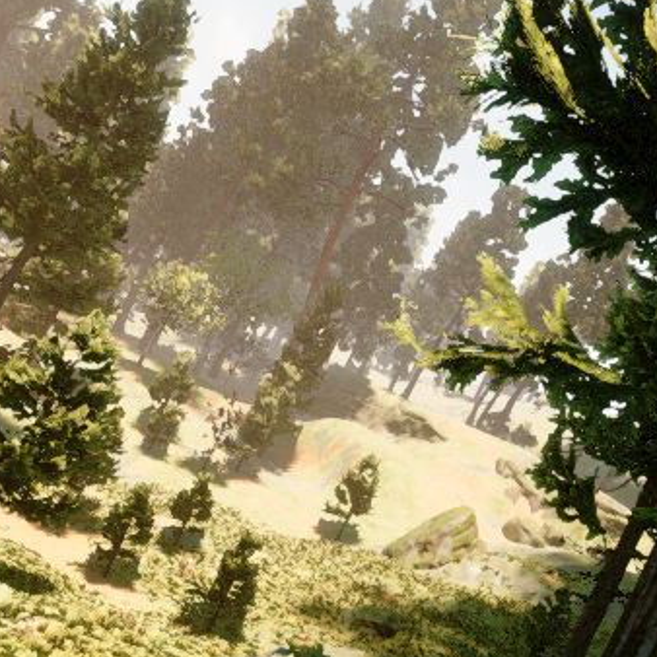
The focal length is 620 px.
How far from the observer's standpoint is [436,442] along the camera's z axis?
64.3 meters

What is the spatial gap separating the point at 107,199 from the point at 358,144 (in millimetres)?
43056

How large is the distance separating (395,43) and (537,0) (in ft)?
232

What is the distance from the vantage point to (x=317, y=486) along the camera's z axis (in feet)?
173

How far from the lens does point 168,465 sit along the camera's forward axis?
137ft

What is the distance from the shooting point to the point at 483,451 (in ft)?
207

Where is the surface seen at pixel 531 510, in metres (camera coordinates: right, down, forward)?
(20.21, 18.08, 57.67)

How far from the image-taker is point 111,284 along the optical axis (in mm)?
48191

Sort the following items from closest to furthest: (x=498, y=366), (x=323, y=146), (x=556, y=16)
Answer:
(x=556, y=16) → (x=498, y=366) → (x=323, y=146)

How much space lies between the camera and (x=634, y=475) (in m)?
16.6

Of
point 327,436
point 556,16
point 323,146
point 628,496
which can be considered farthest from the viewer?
point 323,146

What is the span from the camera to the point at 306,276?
266ft

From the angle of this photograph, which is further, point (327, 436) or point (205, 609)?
point (327, 436)

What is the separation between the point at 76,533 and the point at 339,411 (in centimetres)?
4950

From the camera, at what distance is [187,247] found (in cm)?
7809

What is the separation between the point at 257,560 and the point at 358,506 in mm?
13581

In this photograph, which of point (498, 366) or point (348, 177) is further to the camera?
point (348, 177)

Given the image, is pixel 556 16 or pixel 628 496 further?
pixel 628 496

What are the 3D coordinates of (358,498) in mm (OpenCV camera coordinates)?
(2182, 11760, 41429)

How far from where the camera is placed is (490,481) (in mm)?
59598

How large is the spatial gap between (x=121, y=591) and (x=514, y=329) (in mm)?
18098

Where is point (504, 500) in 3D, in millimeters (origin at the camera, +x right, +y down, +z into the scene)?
(17473, 17091, 57982)

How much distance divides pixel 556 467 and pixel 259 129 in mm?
61977
